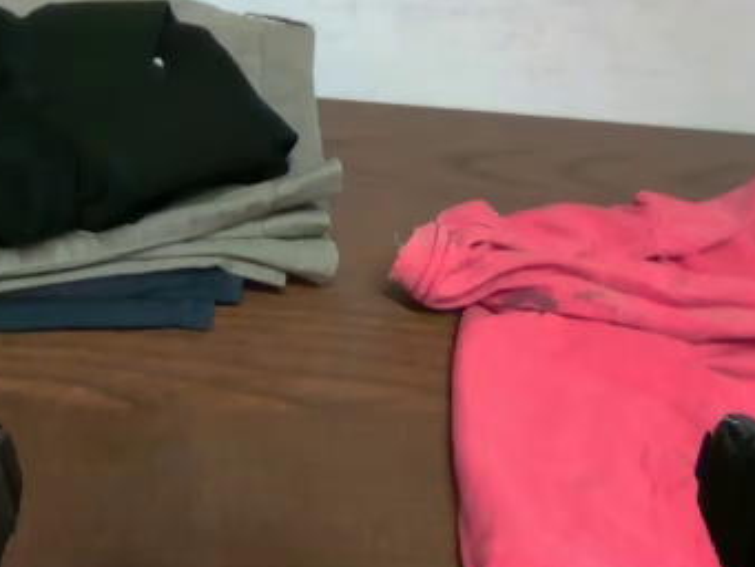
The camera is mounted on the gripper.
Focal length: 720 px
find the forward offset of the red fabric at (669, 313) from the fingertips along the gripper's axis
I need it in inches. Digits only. 10.2
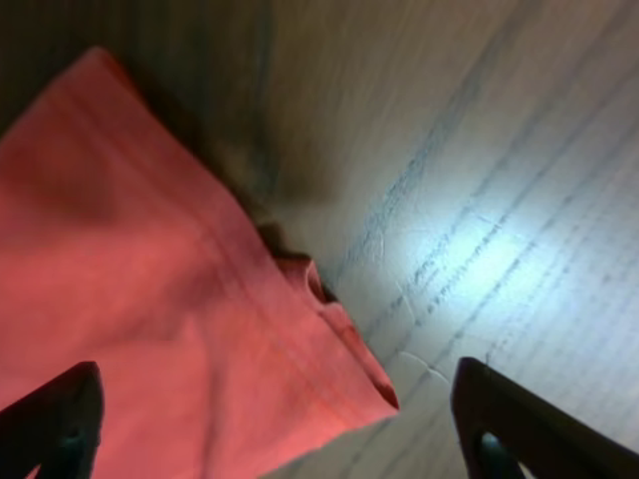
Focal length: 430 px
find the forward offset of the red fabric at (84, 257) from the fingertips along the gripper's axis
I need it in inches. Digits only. 2.2
